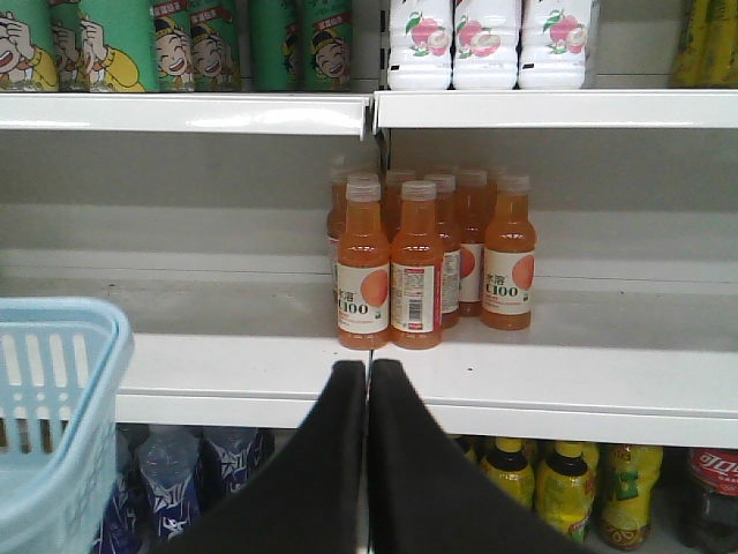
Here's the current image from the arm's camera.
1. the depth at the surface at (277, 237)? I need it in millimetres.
~897 millimetres
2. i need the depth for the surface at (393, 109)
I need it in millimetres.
~480 millimetres
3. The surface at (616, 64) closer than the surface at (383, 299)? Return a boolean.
false
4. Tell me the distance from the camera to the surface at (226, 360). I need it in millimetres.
~660 millimetres
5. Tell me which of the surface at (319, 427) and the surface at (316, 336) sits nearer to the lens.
the surface at (319, 427)
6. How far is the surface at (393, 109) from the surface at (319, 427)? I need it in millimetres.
~422 millimetres
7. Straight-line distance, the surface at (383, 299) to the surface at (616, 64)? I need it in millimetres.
~461 millimetres
